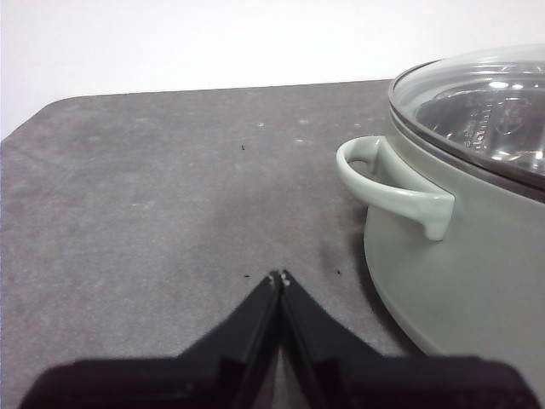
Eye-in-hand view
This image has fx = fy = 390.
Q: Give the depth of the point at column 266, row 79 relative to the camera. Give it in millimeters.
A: Its depth is about 755 mm.
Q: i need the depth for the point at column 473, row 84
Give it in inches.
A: Somewhere near 11 in.
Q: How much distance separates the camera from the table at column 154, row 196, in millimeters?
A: 420 mm, roughly.
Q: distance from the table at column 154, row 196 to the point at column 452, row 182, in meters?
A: My estimate is 0.33 m.
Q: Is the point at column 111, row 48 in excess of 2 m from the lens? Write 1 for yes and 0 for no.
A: 0
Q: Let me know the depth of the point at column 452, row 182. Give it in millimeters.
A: Looks like 174 mm.
